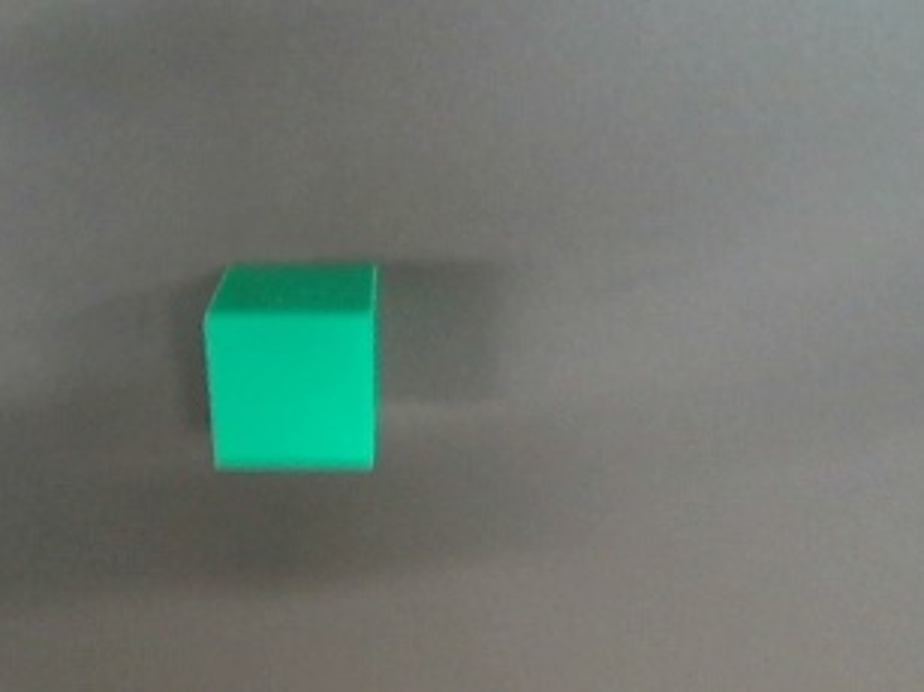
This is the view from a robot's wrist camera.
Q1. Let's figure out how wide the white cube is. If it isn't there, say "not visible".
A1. not visible

Q2. Not the length, the width: how wide is the cube? If it isn't there, say "not visible".
A2. 3.7 cm

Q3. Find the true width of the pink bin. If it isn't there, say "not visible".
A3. not visible

